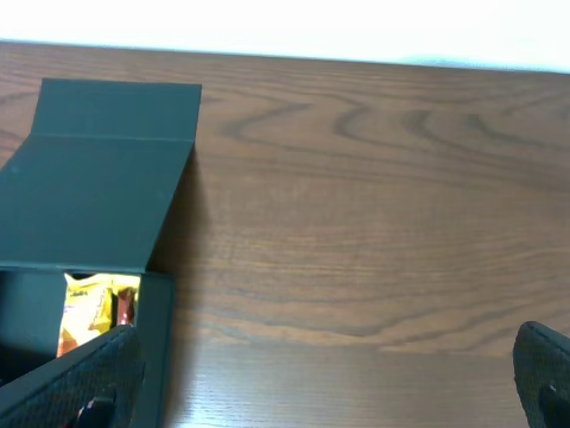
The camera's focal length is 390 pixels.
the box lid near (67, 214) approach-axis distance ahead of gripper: 28 centimeters
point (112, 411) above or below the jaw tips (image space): below
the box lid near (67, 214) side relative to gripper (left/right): left
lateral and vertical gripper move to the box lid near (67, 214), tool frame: left 26 centimeters; down 9 centimeters
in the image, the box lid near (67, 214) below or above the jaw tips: above
